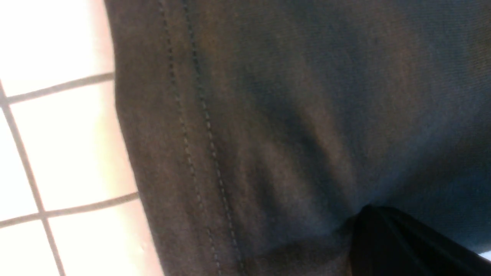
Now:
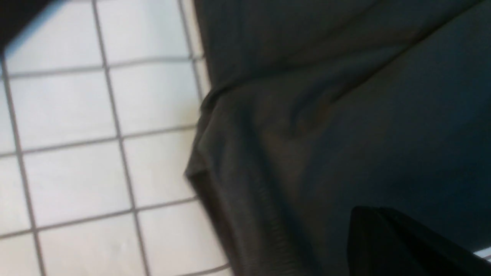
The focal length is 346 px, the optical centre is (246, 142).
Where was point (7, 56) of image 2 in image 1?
out of view
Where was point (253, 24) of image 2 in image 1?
out of view
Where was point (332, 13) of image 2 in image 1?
out of view
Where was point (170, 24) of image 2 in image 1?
out of view
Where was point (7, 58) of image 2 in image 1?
out of view
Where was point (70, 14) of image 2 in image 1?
out of view
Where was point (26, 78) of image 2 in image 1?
out of view
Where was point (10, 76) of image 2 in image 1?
out of view
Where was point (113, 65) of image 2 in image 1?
out of view
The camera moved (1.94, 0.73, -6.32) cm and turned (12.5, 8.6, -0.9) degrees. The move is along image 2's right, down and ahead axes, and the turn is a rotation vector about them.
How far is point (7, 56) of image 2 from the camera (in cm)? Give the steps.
Match in image 1: out of view, so can't triangulate
Estimated depth ≈ 16.3 cm
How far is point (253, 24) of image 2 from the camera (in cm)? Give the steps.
Match in image 1: out of view, so can't triangulate
Estimated depth ≈ 18.6 cm
